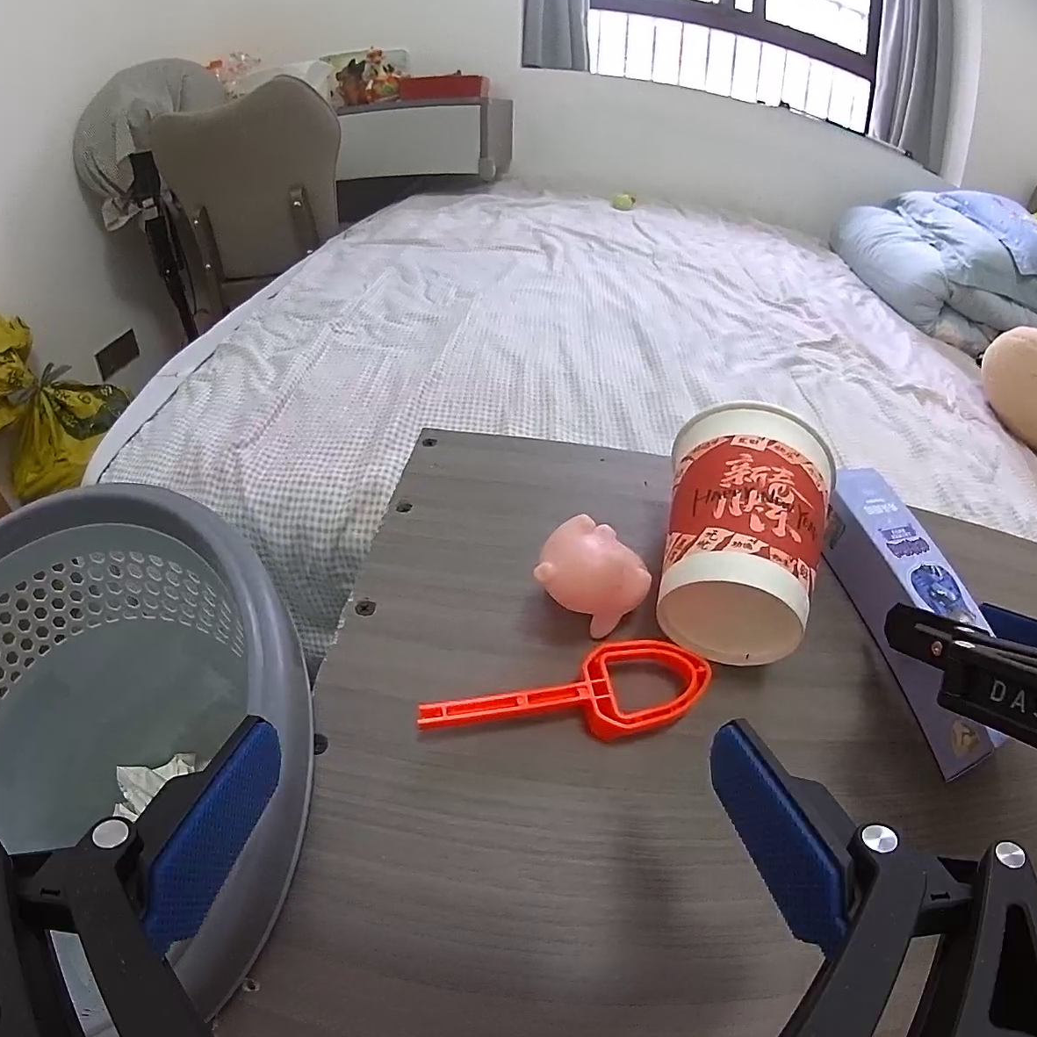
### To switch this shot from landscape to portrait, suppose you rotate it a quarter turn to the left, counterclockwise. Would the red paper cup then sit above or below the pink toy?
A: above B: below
A

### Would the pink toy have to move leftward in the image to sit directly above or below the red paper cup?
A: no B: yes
A

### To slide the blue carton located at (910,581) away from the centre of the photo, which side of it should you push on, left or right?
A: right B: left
B

